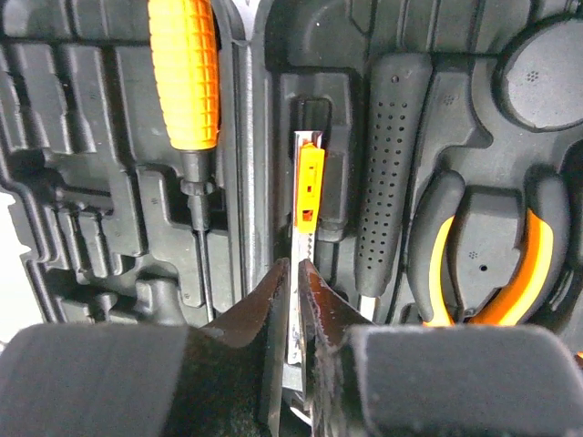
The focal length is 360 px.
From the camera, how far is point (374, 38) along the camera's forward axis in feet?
0.463

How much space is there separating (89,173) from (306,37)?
14.4cm

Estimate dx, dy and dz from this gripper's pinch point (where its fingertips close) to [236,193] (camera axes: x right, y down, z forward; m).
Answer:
(-0.025, -0.031, 0.009)

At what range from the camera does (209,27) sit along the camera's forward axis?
0.456 feet

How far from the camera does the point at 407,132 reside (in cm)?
13.7

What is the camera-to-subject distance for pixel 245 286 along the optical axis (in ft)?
0.592

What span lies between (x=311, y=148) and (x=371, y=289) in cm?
7.2

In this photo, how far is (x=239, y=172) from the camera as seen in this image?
0.155 m

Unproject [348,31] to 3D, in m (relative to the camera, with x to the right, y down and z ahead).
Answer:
(0.022, -0.077, 0.143)

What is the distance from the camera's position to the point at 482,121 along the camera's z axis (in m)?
0.138

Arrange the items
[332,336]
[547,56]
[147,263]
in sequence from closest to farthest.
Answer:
[332,336]
[547,56]
[147,263]

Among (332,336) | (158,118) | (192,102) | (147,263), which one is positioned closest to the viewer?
(332,336)

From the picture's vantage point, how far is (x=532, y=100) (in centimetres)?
12.4

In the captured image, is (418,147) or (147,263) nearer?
(418,147)

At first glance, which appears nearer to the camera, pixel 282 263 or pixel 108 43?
pixel 282 263

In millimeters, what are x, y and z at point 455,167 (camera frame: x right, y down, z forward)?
(67, -23, 149)

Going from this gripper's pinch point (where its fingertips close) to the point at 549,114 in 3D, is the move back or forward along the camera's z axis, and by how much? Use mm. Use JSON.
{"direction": "back", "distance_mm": 25}

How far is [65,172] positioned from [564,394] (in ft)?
0.802

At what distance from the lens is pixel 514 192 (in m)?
0.144

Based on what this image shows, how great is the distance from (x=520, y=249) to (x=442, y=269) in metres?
0.033

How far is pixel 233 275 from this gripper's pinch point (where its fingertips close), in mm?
44

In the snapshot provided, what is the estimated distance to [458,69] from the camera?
0.415 ft

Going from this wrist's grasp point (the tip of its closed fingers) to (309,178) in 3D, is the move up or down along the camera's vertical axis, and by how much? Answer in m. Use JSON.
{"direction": "up", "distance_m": 0.036}

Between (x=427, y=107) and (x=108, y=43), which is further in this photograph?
(x=108, y=43)

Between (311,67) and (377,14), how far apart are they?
32mm

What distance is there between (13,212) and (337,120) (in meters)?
0.189

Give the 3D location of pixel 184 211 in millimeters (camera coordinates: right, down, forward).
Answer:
(-58, -6, 187)
